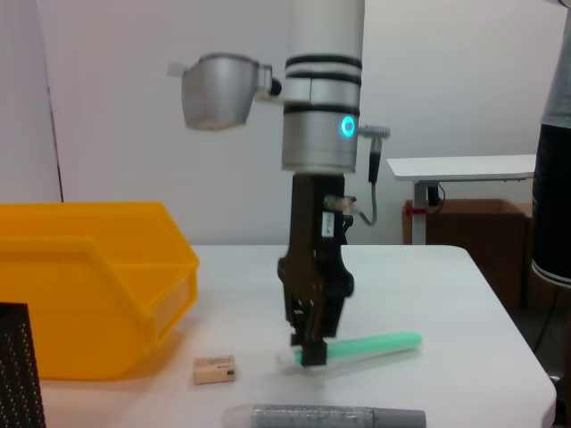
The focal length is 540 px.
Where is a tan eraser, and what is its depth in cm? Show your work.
Pixel: (211, 369)
Edge pixels: (193, 371), (234, 368)
Size in pixels = √((234 − 193)² + (371 − 368)²) = 41 px
Physical size ≈ 3.1 cm
Distance = focal length × physical size / size in pixels = 540 × 3.1 / 41 = 40.8 cm
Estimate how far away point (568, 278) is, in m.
1.11
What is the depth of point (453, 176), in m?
1.97
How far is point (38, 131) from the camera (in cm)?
80.7
